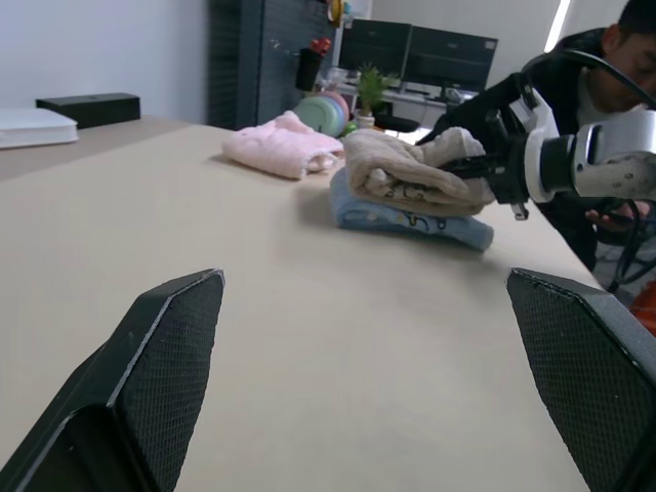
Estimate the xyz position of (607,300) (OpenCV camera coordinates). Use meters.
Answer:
(0.050, 0.010, 0.072)

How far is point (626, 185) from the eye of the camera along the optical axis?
0.985 ft

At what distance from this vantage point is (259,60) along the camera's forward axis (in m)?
1.04

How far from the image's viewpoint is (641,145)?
28.4 centimetres

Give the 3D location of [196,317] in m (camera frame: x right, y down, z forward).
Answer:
(-0.027, 0.014, 0.084)

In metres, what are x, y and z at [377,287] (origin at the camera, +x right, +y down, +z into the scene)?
(0.038, 0.030, 0.307)

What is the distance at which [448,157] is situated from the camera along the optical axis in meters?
0.39

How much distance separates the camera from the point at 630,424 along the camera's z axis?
0.06 meters

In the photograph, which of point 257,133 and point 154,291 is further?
point 257,133

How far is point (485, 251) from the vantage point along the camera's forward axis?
0.40 metres

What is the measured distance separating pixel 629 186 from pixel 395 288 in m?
0.19

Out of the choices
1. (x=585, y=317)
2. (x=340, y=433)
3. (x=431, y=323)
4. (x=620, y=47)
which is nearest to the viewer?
(x=585, y=317)

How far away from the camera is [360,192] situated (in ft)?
1.28

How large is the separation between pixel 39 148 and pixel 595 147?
23.69 inches

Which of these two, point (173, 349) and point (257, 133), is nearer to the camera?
point (173, 349)

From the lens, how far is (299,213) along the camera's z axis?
0.42 meters

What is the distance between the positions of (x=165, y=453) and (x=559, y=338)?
7.5 centimetres

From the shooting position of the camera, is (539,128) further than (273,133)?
No

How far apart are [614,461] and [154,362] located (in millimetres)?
75

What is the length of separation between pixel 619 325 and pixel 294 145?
1.651 feet

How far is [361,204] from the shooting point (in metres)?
0.39

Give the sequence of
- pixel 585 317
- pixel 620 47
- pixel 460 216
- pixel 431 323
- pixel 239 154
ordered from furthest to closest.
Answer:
pixel 620 47, pixel 239 154, pixel 460 216, pixel 431 323, pixel 585 317

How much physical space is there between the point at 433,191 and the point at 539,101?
12.1cm
